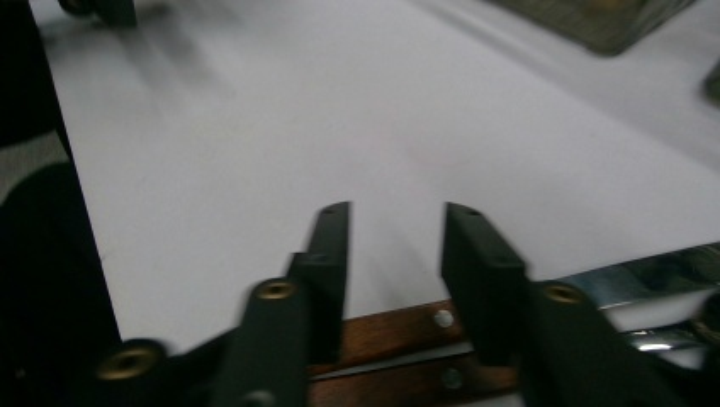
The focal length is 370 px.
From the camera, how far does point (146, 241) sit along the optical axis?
0.580ft

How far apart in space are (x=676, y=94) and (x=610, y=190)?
0.07 m

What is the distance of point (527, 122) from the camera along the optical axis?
0.569 feet

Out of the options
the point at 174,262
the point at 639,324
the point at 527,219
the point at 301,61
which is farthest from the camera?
the point at 301,61

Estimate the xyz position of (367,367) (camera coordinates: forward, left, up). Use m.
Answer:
(0.121, -0.003, -0.054)

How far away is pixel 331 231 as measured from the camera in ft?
0.28

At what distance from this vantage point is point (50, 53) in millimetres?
301

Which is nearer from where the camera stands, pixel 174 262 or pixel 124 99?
pixel 174 262

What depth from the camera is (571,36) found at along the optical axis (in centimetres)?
19.5

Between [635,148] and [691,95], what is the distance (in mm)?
42

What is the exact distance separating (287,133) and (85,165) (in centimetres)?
12.5

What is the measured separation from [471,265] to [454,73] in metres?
0.15

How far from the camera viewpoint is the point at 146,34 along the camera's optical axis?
29.0cm

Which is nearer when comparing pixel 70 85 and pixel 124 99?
pixel 124 99

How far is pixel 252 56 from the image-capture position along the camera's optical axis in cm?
24.7

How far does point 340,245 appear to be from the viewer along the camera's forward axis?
0.08 metres

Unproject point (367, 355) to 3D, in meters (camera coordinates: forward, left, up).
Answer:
(0.120, -0.003, -0.050)
